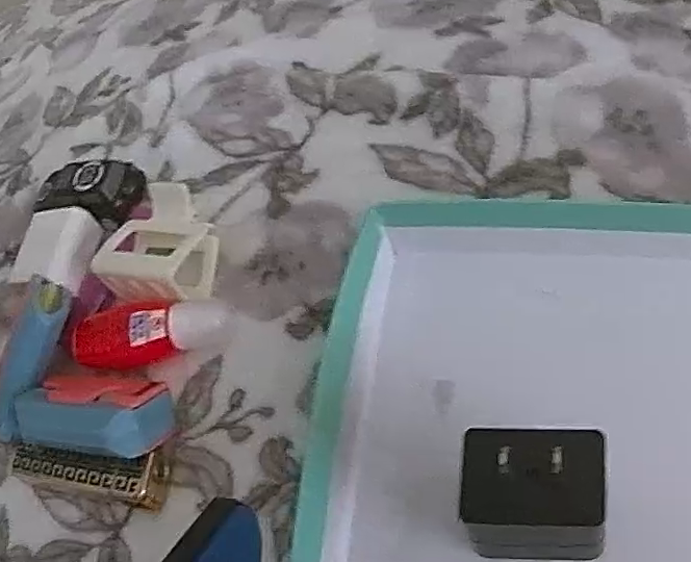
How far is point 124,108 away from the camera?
379 mm

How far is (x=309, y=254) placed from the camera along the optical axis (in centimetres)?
27.9

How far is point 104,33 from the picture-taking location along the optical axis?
46.0 cm

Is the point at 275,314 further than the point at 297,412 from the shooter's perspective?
Yes

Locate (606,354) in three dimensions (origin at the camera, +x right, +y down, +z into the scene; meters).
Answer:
(0.092, 0.026, 0.213)

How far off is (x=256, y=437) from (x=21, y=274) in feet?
0.515

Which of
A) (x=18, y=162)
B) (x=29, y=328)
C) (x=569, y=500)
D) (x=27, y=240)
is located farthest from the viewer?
(x=18, y=162)

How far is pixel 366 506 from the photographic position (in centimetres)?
21.1

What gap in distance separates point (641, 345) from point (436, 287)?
82mm

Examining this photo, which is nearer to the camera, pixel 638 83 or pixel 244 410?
pixel 244 410

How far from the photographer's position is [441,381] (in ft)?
0.746

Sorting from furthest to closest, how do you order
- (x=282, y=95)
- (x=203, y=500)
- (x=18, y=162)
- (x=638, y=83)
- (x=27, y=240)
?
(x=18, y=162) > (x=282, y=95) > (x=27, y=240) > (x=638, y=83) > (x=203, y=500)

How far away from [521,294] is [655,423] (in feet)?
0.232

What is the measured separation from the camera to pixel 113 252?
27.7cm

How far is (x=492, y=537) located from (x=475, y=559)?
0.036 metres

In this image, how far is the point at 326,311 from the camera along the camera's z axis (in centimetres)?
26.1

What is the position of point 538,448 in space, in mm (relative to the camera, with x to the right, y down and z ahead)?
(48, 43, 153)

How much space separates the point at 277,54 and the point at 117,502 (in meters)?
0.254

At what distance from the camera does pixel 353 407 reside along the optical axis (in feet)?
0.747

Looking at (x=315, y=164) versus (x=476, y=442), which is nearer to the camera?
(x=476, y=442)

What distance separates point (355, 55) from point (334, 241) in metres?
0.127

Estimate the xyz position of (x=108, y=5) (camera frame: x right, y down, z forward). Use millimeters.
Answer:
(-215, -230, 489)

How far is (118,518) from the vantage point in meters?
0.240
